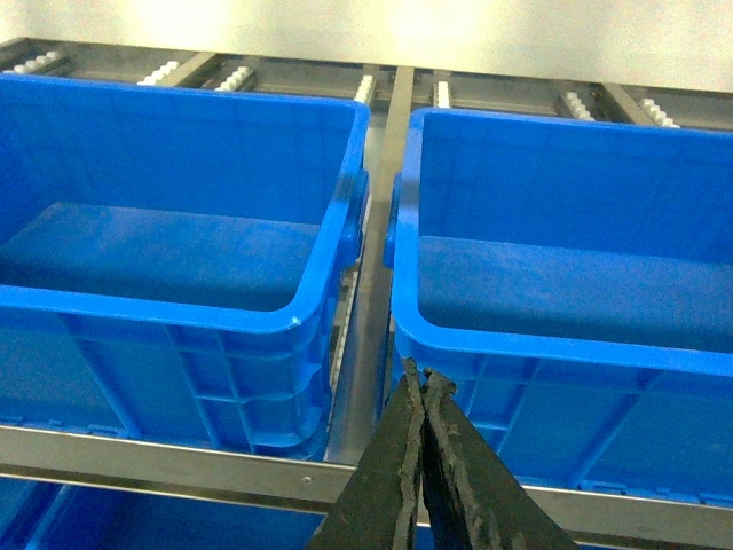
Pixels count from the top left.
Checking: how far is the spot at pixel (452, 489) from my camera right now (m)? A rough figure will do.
0.07 m or so.
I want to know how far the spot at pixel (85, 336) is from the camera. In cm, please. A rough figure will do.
The spot at pixel (85, 336) sits about 26 cm away.
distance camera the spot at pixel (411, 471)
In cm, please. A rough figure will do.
Its depth is about 7 cm.
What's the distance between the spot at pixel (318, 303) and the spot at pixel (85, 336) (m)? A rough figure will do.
approx 0.14 m
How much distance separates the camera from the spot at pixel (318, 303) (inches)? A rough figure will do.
Close to 10 in.
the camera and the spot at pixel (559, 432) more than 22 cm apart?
Yep
